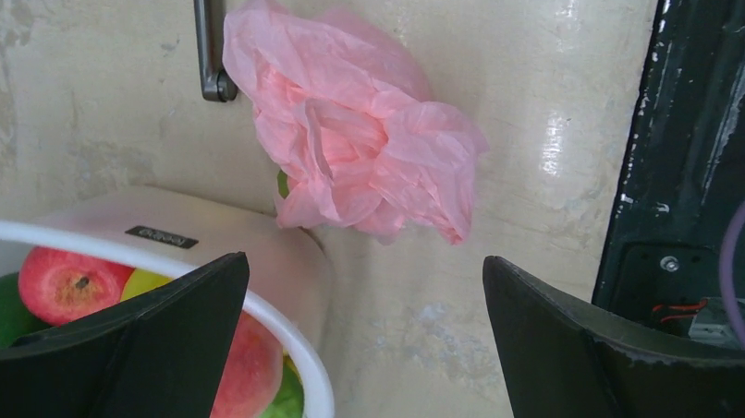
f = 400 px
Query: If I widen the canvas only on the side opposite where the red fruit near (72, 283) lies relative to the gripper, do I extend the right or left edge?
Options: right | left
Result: right
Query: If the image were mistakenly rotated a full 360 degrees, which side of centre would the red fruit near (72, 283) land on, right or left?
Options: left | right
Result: left
